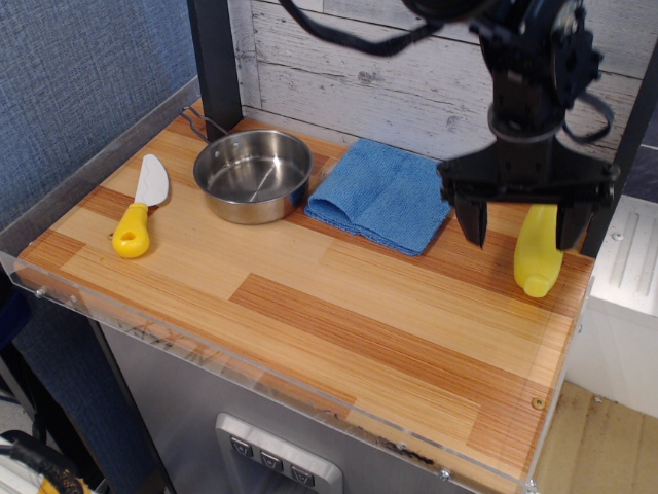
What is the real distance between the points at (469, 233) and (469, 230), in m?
0.004
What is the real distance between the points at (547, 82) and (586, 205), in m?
0.093
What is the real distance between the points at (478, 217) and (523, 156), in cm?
5.9
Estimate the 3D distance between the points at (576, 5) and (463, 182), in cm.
13.6
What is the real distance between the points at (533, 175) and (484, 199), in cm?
4.2
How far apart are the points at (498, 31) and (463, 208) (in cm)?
15.6
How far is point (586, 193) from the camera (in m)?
0.369
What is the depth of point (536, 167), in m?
0.354
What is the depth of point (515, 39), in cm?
25.6
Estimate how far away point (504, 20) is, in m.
0.253
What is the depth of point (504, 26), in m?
0.251
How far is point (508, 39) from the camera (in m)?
0.264
